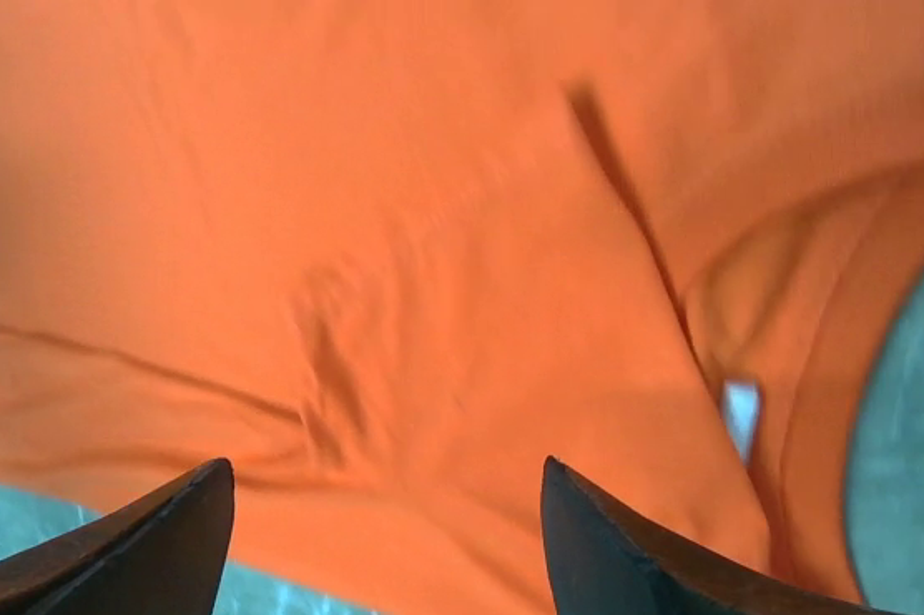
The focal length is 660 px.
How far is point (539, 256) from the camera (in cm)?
23.2
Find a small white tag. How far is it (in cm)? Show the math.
Pixel: (738, 394)
Endpoints: (741, 383), (741, 456)
Size in pixels = 456 - 383 = 73 px
Physical size ≈ 2.4 cm
Depth = focal length * physical size / size in pixels = 660 * 2.4 / 73 = 21.7 cm
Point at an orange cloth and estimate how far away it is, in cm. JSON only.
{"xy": [384, 256], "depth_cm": 27.4}
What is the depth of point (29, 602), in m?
0.073
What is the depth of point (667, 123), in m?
0.204
